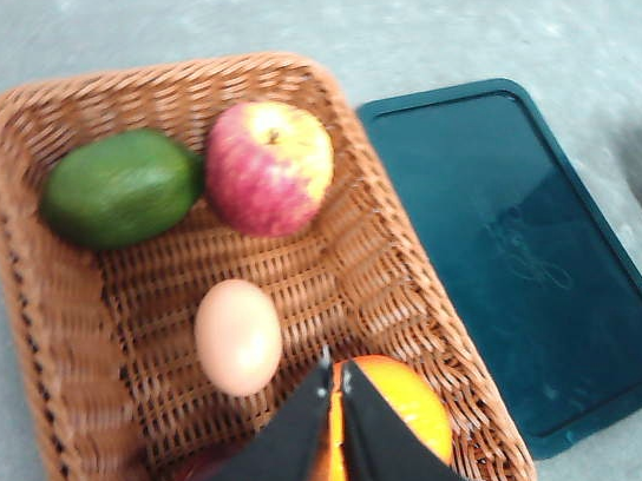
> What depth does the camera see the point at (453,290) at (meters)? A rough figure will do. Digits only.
0.36
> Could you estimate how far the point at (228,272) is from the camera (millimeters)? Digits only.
323
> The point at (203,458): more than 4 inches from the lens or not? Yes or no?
Yes
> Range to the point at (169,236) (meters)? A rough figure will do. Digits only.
0.32
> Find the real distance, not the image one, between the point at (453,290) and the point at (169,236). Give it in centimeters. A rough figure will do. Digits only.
19
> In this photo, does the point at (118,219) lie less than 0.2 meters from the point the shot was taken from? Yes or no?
No
